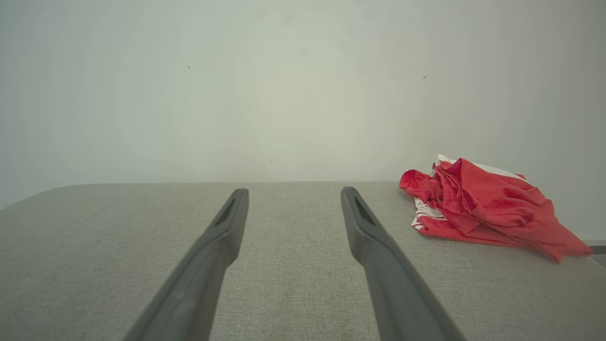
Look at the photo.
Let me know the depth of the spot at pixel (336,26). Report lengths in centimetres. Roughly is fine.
Close to 53 centimetres.
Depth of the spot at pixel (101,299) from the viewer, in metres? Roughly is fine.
Estimated at 0.23 metres.
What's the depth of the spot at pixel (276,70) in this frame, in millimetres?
Roughly 572 millimetres from the viewpoint.
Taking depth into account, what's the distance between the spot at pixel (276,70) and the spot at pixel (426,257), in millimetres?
Roughly 521 millimetres.
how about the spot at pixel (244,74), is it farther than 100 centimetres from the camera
nope
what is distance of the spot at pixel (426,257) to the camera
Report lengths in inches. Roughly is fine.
Maybe 11 inches.
